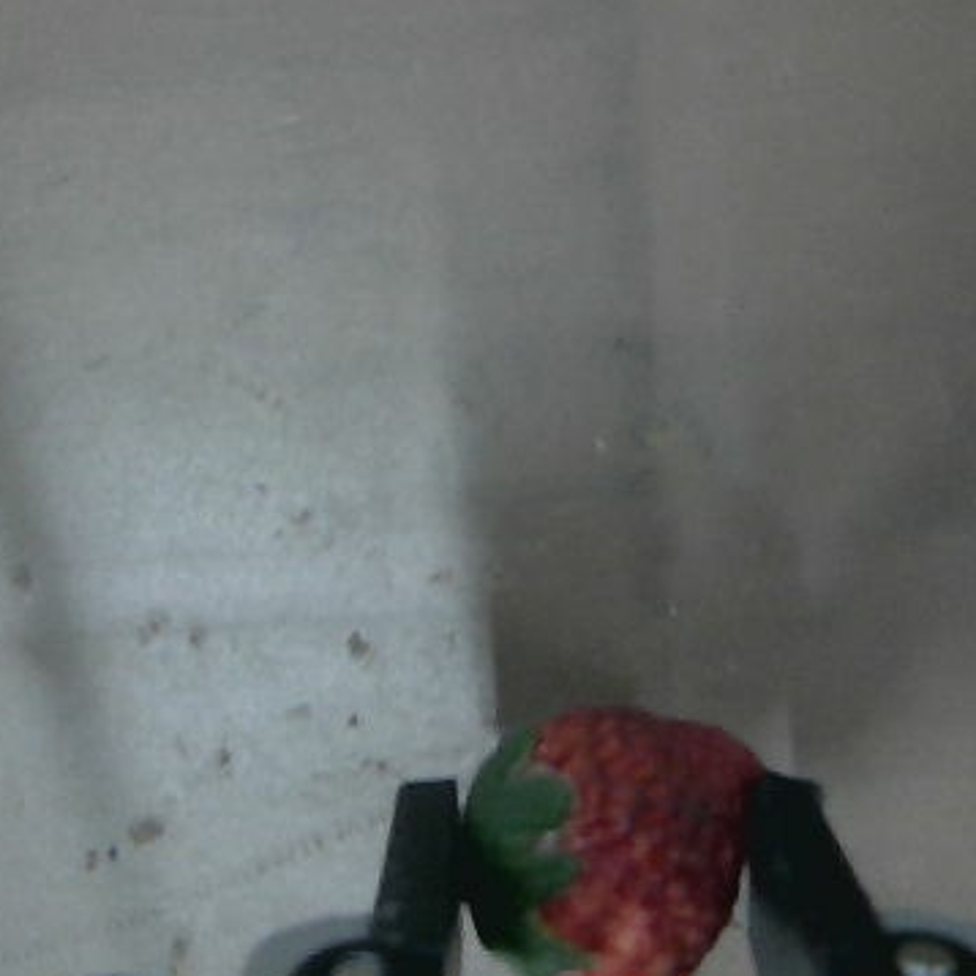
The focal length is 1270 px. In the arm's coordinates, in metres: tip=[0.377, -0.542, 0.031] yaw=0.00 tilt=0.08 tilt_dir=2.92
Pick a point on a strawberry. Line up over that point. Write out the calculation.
Strawberry: pixel (603, 819)
Where the gripper would land: (604, 863)
Gap right in the picture ≈ 0.001 m
Gap up in the picture ≈ 0.011 m
Picture right, in the arm's axes = (cos(yaw), sin(yaw)) = (cos(0.00), sin(0.00)) = (1.000, 0.000)
Picture up, in the arm's axes = (-sin(yaw), cos(yaw)) = (0.000, 1.000)
Move = gap right × picture right + gap up × picture up = 0.001 × (1.000, 0.000) + 0.011 × (0.000, 1.000) = (0.001, 0.011) m
Goal = tip + move = (0.377, -0.542) + (0.001, 0.011) = (0.378, -0.531) m
Length of the move = √(0.001² + 0.011²) = 0.011 m
Lined up to begin with (within 0.02 m)? 0.011 < 0.02, so yes
